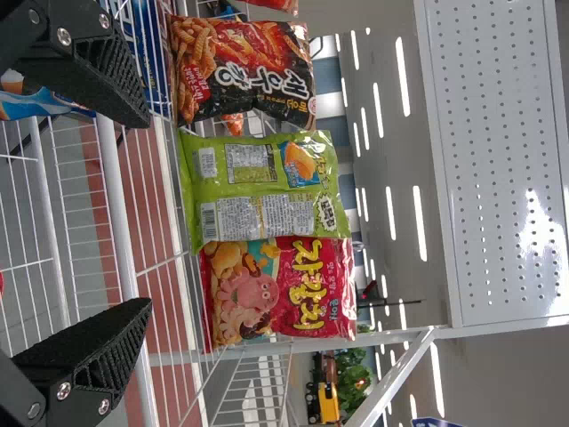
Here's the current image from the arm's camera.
Is point x=468, y=197 less than 1000 mm from the camera?
yes

What is the distance between the camera and point x=444, y=124?
approximately 512 mm

Depth of point x=165, y=76 minus depth of point x=200, y=70?
approximately 70 mm

Point x=275, y=326 — depth?
approximately 475 mm

